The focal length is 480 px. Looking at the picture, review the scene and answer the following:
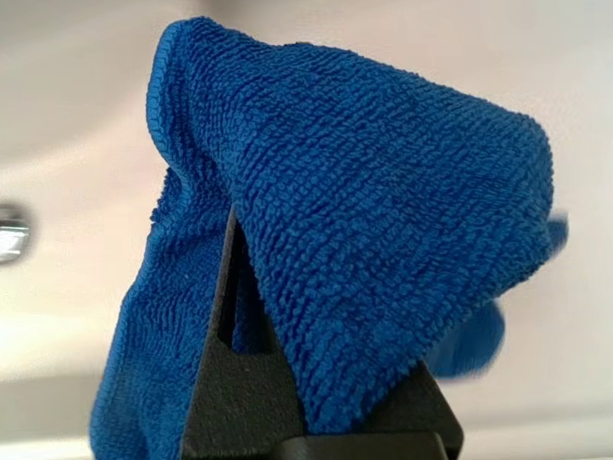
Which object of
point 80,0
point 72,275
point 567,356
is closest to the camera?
point 567,356

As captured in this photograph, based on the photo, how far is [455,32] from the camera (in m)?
0.38

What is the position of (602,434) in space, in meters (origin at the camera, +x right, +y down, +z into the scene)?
(0.177, 0.123, 0.315)

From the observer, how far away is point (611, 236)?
33.2cm

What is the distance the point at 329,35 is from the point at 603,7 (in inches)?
7.59

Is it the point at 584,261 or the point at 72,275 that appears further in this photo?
the point at 72,275

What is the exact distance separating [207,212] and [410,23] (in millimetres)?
322

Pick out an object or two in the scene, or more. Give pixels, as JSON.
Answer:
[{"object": "towel", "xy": [353, 233]}]

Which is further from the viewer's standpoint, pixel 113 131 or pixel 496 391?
pixel 113 131

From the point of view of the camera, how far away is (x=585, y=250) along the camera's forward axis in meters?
0.33

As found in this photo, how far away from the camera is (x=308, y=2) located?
407 millimetres

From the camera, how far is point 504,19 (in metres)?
0.37

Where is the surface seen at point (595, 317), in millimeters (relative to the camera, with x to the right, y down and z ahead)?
(180, 55, 326)

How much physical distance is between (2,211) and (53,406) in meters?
0.23

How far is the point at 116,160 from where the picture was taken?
48.0 centimetres

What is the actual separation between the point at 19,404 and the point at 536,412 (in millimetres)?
449

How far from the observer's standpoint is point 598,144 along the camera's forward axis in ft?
1.12

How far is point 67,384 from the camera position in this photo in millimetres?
445
